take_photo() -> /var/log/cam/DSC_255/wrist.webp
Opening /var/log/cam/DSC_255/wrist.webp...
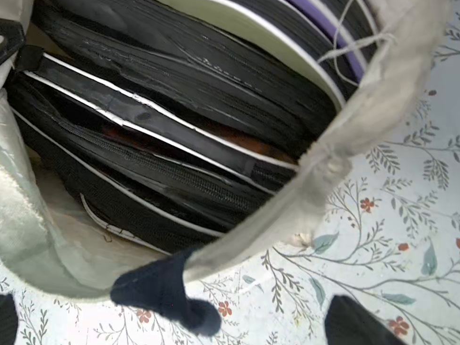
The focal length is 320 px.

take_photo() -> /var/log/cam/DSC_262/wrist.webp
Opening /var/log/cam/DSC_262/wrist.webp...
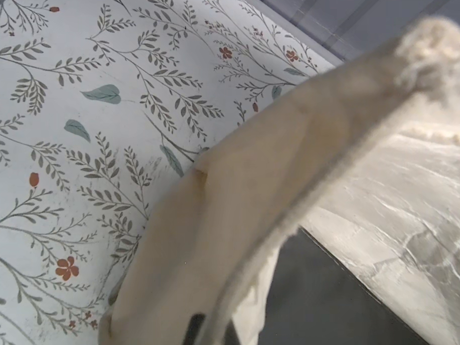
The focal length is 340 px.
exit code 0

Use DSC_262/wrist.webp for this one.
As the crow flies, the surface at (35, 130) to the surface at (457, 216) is 29.1 centimeters.
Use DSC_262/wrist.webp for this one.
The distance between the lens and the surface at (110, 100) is 28.4 centimeters.
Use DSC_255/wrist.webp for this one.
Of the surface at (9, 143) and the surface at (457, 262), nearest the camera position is the surface at (9, 143).
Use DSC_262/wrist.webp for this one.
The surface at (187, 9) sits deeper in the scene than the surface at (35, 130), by 11.0 centimeters.
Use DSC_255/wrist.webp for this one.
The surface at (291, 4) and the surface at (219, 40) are 5.3 centimeters apart.
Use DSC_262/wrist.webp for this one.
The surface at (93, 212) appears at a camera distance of 25.1 centimeters.
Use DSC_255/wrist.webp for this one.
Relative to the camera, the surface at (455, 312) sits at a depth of 35.9 centimeters.
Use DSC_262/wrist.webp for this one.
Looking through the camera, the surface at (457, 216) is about 21.3 centimeters away.
